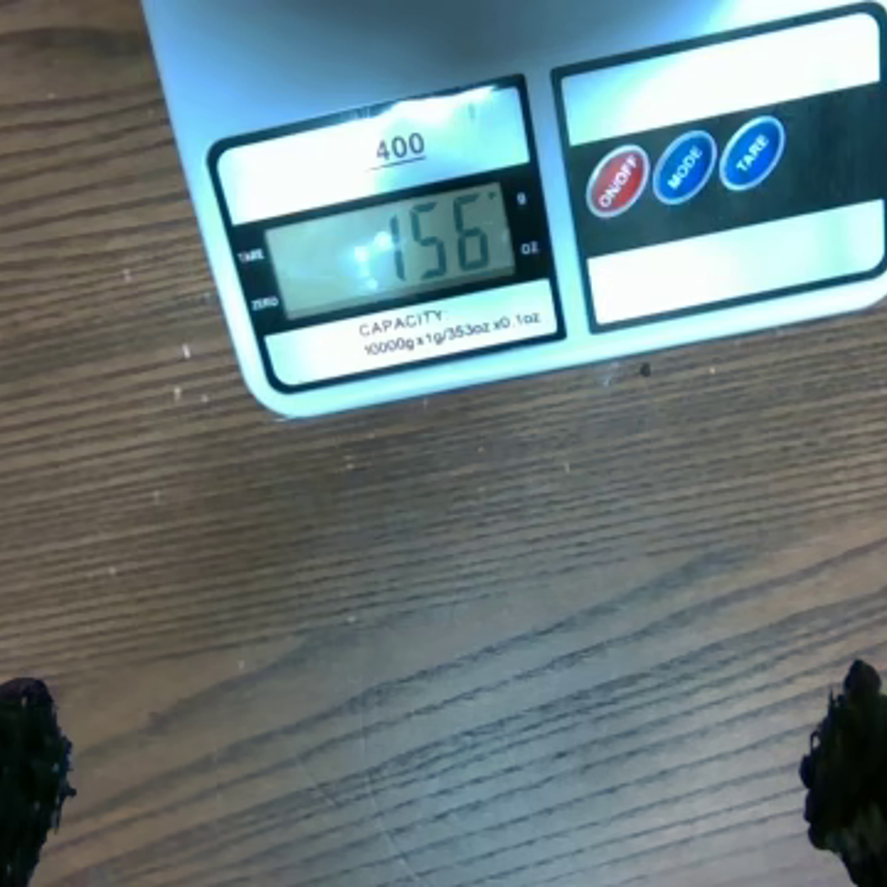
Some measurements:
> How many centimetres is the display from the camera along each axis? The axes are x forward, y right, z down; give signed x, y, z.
[17.4, -1.0, -4.3]
